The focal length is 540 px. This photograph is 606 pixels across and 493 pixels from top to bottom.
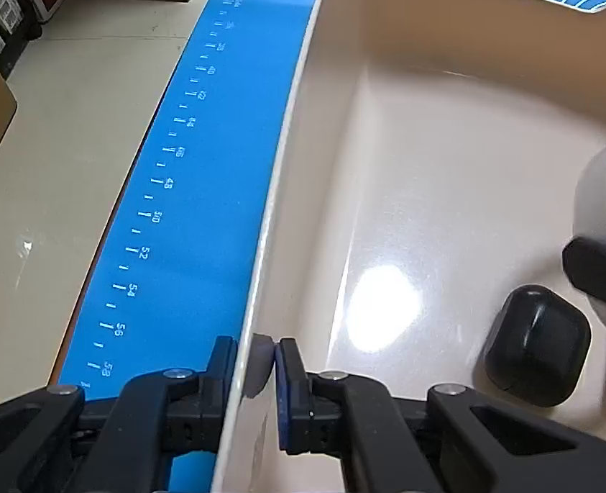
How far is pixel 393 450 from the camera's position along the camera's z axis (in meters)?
0.073

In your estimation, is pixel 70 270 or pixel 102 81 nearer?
pixel 70 270

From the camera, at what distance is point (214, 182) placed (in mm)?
264

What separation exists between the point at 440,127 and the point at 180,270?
0.503ft

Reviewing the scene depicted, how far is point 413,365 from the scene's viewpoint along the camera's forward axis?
226 millimetres

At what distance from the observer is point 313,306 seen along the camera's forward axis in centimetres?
22.5

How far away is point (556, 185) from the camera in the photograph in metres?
0.263

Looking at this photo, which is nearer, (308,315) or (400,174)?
(308,315)

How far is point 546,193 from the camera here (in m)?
0.261

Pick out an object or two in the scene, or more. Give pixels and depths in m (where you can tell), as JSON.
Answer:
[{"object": "beige bin", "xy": [401, 97], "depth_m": 0.283}, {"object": "blue mat", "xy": [185, 154], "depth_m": 0.271}, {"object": "tape roll", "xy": [596, 191]}, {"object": "black case", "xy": [537, 345], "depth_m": 0.203}]

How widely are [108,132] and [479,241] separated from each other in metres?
0.730

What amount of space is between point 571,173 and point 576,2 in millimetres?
168

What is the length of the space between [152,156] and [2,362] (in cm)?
56.3

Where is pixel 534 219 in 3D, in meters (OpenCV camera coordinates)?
(0.118, -0.013, 0.255)

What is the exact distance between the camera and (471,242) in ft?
0.821

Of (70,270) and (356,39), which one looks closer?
(356,39)

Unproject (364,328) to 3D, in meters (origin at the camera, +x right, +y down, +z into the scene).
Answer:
(0.027, 0.036, 0.233)

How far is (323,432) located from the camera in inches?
3.71
